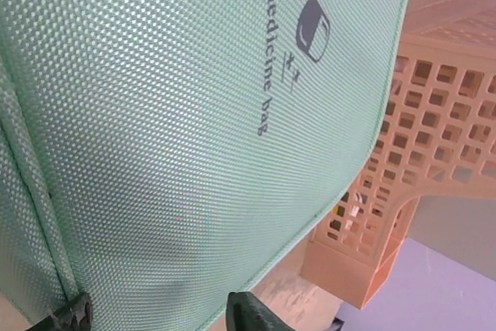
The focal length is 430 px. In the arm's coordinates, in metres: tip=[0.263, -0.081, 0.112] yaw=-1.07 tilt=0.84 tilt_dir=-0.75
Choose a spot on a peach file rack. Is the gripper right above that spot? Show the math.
Peach file rack: at (493, 130)
Spot straight below the gripper: (137, 280)
Offset right in the image ≈ 0.355 m
Offset up in the image ≈ -0.028 m (measured parallel to the ground, though from here the point appears above the landing spot)
Image right, in the arm's axes = (cos(yaw), sin(yaw)) = (cos(-1.07), sin(-1.07)) = (0.480, -0.877)
Image up, in the arm's axes = (-sin(yaw), cos(yaw)) = (0.877, 0.480)
Move = offset right * image right + offset up * image up = 0.355 * (0.480, -0.877) + (-0.028) * (0.877, 0.480) = (0.146, -0.325) m
Goal = tip + move = (0.263, -0.081) + (0.146, -0.325) = (0.409, -0.406) m
Length of the move = sqrt(0.146^2 + (-0.325)^2) = 0.356 m
Lined up (within 0.02 m)? 0.356 >= 0.02, so no
